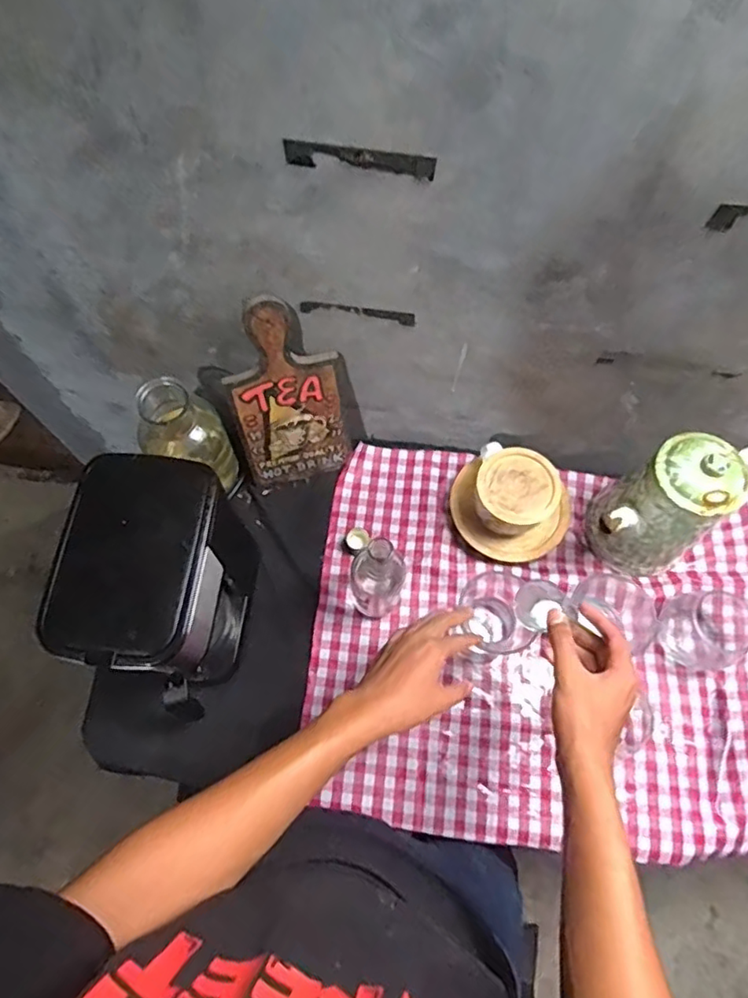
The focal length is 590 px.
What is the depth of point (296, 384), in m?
0.735
